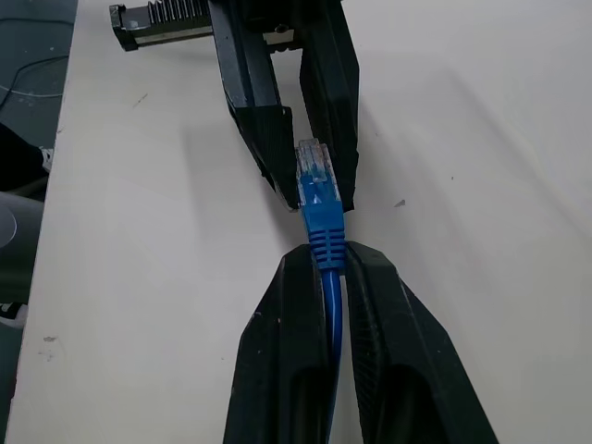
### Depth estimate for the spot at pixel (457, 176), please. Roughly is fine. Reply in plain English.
The spot at pixel (457, 176) sits 19 centimetres from the camera.

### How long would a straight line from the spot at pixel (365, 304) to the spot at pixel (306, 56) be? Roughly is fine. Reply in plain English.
As the crow flies, the spot at pixel (365, 304) to the spot at pixel (306, 56) is 9 centimetres.

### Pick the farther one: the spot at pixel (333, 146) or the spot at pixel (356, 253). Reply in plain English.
In this photo, of the spot at pixel (333, 146) and the spot at pixel (356, 253), the more distant one is the spot at pixel (333, 146).

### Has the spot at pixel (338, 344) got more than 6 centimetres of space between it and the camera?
yes

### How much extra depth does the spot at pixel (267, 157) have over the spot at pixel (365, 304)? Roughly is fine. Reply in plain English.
Along the viewing axis, the spot at pixel (267, 157) lies beyond the spot at pixel (365, 304) by 3 centimetres.

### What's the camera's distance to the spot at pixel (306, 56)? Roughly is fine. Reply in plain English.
The estimated depth of the spot at pixel (306, 56) from the camera is 12 centimetres.

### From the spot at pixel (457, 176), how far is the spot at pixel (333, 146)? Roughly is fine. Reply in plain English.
The estimated distance from the spot at pixel (333, 146) to the spot at pixel (457, 176) is 11 centimetres.

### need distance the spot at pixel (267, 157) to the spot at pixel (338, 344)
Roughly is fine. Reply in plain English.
The direct distance between the spot at pixel (267, 157) and the spot at pixel (338, 344) works out to 6 centimetres.

